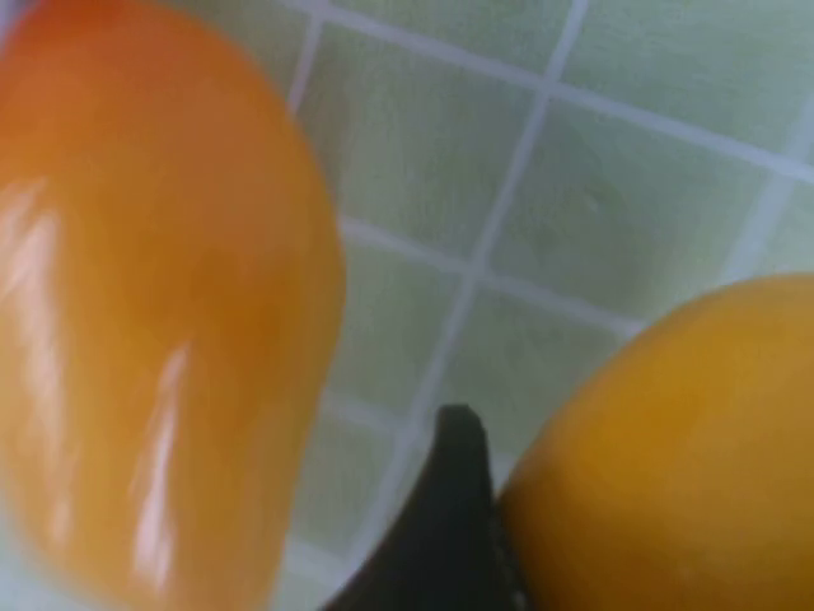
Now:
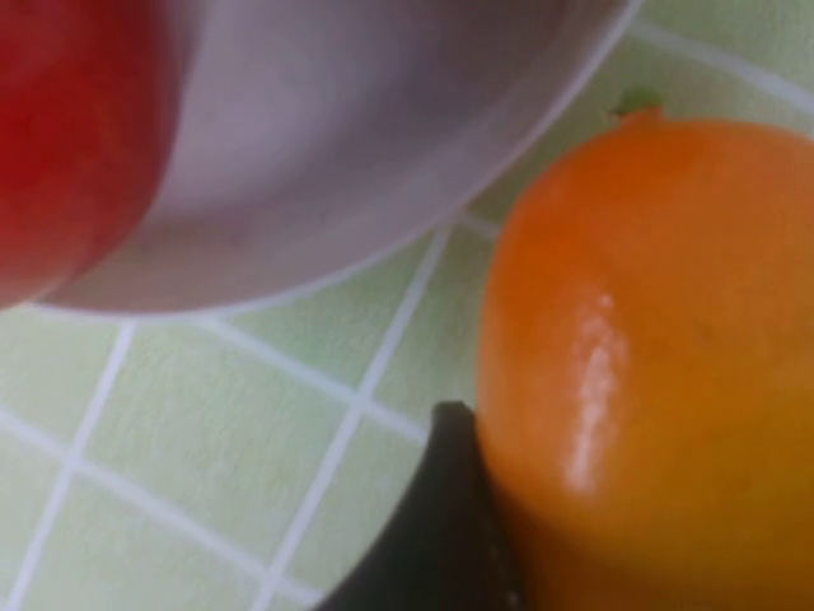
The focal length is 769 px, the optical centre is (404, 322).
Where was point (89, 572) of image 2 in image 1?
out of view
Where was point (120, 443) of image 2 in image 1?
out of view
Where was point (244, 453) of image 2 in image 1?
out of view
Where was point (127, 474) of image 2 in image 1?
out of view
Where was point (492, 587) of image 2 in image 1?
on the gripper
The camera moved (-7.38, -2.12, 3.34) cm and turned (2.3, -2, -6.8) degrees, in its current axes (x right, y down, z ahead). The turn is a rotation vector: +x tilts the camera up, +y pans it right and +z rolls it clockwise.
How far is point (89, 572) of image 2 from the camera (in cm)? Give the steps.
Match in image 1: out of view, so can't triangulate
Depth ~ 19.0 cm
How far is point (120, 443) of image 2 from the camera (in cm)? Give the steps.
Match in image 1: out of view, so can't triangulate
Depth ~ 18.5 cm
